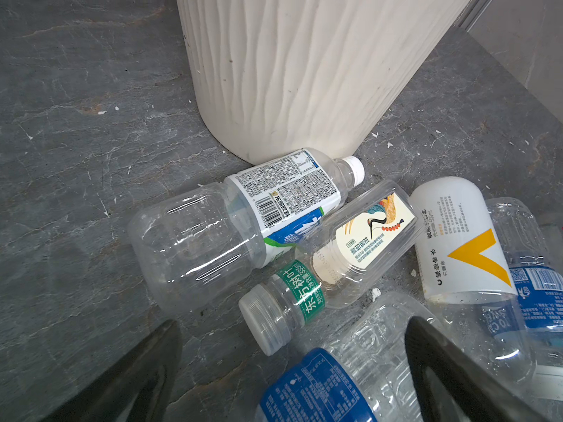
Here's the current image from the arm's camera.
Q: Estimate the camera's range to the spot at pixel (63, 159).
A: 22.0 cm
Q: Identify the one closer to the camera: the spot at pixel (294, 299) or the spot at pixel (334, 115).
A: The spot at pixel (294, 299)
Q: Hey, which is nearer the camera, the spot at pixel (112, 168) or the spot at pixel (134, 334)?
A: The spot at pixel (134, 334)
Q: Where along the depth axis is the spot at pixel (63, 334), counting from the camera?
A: 16.8 cm
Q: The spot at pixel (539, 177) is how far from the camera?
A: 36.3 cm
